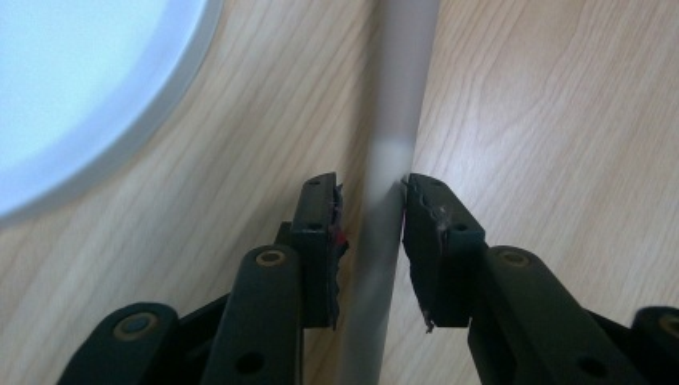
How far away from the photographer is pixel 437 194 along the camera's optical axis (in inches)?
3.46

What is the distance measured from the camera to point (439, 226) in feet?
0.249

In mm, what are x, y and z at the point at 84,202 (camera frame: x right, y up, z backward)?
(-86, -3, -116)

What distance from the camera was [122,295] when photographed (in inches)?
4.54

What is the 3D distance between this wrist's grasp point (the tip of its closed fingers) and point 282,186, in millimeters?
32

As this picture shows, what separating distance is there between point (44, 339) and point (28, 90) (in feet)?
0.262

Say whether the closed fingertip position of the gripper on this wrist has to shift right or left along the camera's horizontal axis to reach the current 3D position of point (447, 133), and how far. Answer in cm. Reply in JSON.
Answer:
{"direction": "right", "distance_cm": 3.0}

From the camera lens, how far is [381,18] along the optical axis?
0.425 feet

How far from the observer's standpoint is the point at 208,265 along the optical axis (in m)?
0.118

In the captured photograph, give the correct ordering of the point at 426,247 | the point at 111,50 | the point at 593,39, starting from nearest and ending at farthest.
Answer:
the point at 426,247 < the point at 111,50 < the point at 593,39

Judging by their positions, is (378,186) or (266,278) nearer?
(266,278)

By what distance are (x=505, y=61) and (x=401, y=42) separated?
50mm

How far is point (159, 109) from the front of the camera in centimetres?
11.4

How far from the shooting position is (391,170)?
9.9 cm

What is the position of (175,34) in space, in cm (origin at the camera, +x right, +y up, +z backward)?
(-5.4, 5.2, -11.3)

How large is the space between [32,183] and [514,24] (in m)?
0.176

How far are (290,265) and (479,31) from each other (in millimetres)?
117

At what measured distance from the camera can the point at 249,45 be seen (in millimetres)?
125

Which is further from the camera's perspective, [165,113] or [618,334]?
[165,113]

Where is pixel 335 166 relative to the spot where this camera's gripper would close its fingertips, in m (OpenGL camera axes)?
(-0.011, 0.017, -0.011)

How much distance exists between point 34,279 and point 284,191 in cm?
8.7

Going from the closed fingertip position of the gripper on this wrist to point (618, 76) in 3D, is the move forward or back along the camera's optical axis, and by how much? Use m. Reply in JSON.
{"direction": "forward", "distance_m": 0.022}

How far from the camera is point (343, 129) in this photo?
12.5 cm

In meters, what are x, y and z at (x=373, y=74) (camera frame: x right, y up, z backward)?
(0.013, 0.043, -0.128)

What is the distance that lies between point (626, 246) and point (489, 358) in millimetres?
103

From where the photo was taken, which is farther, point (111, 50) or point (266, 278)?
point (111, 50)

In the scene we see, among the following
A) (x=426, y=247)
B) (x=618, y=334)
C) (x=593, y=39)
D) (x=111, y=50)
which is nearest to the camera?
(x=618, y=334)
